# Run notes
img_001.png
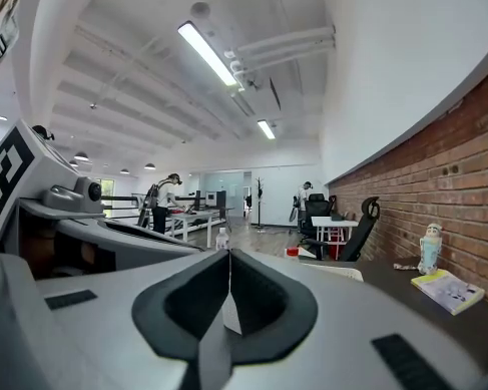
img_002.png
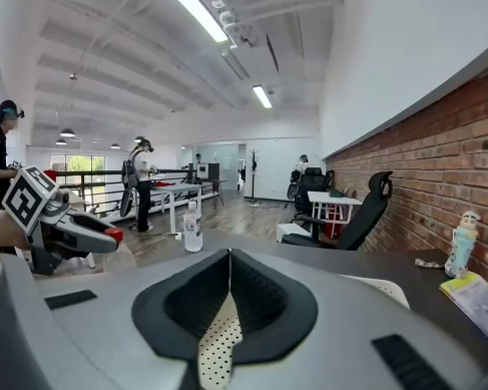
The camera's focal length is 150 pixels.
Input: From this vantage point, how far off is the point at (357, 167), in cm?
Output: 171
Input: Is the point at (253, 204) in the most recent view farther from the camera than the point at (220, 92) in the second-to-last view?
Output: Yep
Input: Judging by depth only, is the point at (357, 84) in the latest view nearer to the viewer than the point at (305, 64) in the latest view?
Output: Yep
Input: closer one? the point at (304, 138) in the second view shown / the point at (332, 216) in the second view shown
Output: point at (332, 216) in the second view shown
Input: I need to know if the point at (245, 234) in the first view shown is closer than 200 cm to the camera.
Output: Nope
